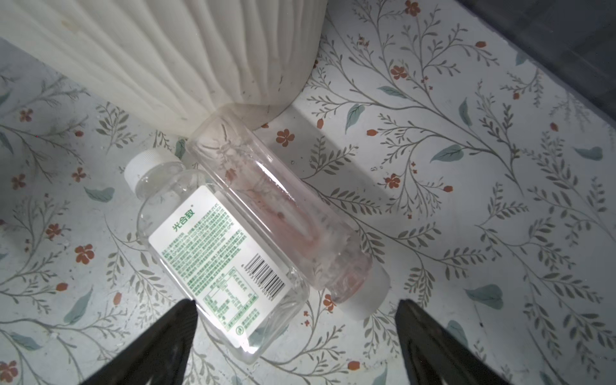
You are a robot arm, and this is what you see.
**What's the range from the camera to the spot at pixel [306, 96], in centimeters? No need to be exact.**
21 cm

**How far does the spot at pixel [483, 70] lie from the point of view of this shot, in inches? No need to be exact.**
9 in

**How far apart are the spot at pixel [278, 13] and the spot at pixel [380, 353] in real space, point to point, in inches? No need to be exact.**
9 in

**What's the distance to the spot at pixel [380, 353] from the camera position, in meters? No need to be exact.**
0.17 m

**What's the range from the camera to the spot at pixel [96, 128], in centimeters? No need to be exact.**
21 cm

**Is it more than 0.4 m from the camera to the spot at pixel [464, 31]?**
no

